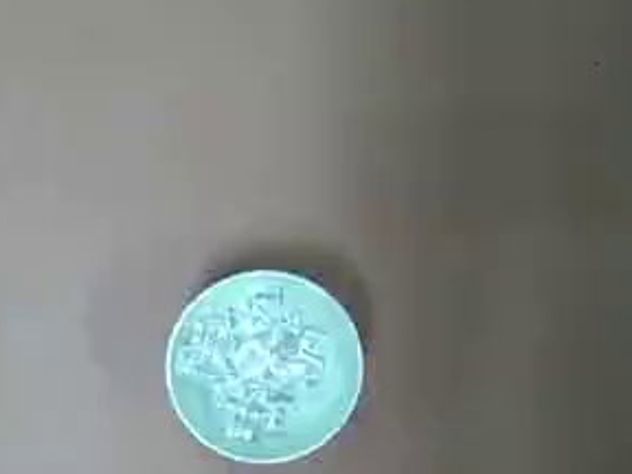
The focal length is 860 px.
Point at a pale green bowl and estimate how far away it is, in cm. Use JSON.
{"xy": [321, 409], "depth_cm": 61.3}
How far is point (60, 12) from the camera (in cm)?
59.9
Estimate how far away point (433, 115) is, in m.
0.609
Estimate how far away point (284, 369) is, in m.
0.617
